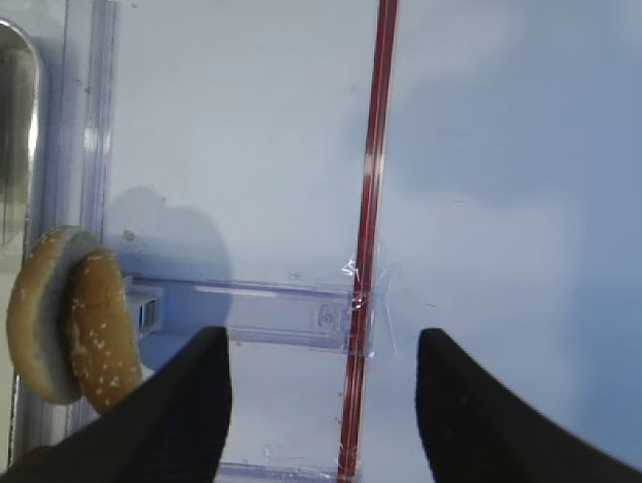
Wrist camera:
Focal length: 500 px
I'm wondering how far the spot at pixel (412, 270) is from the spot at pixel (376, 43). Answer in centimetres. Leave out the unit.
13.8
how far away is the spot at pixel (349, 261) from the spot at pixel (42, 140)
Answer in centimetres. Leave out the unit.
19.4
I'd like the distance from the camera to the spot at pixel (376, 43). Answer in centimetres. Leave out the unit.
29.8
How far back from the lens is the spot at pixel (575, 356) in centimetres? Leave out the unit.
30.9
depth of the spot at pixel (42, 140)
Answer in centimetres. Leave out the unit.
29.7
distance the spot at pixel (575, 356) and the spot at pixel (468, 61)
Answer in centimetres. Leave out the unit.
19.0
